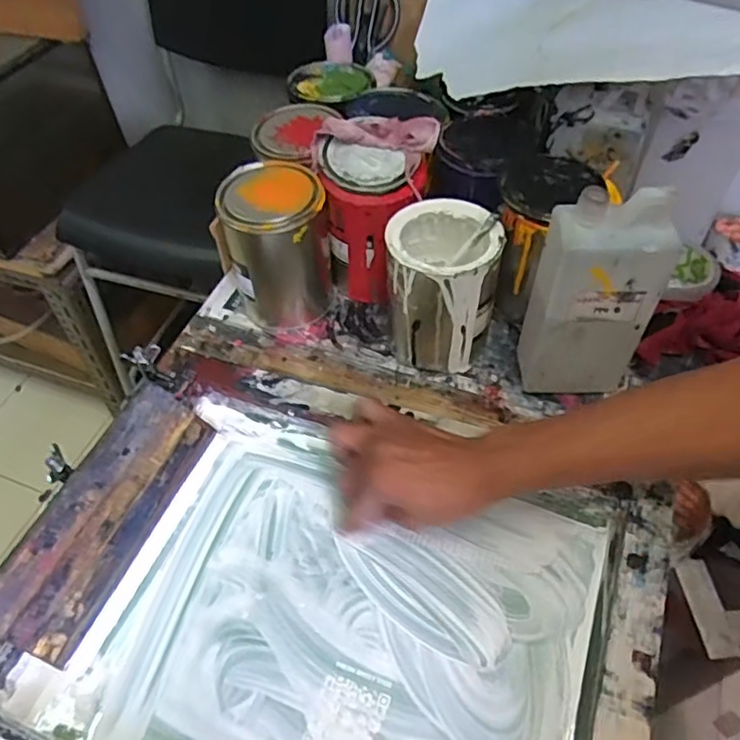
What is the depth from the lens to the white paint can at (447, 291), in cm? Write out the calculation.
Edge pixels: (445, 198), (445, 372)
Physical span parallel to the image plane ≈ 18.0 cm
Span in pixels = 372 − 198 = 174 px
Focal length ≈ 610 px
Distance from the camera = focal length × physical span / span in pixels = 610 × 18.0 / 174 = 63.1 cm
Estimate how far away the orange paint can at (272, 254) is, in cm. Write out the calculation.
Edge pixels: (267, 160), (280, 329)
Physical span parallel to the image plane ≈ 18.7 cm
Span in pixels = √((280 − 267)² + (329 − 160)²) = 169 px
Distance from the camera = focal length × physical span / span in pixels = 610 × 18.7 / 169 = 67.5 cm
